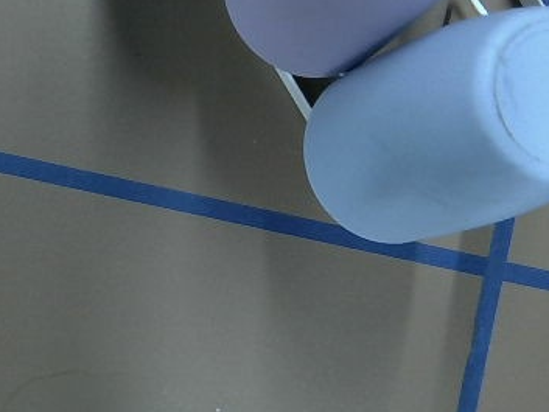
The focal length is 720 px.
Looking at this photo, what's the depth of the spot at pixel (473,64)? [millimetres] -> The distance between the lens and the spot at pixel (473,64) is 223 millimetres.
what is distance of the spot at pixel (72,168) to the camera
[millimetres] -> The distance between the lens and the spot at pixel (72,168) is 351 millimetres.
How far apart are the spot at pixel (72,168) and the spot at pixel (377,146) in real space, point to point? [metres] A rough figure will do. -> Between the spot at pixel (72,168) and the spot at pixel (377,146), the distance is 0.17 metres.
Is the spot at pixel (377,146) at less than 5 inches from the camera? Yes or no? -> no
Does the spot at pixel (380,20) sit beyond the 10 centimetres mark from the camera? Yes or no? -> yes
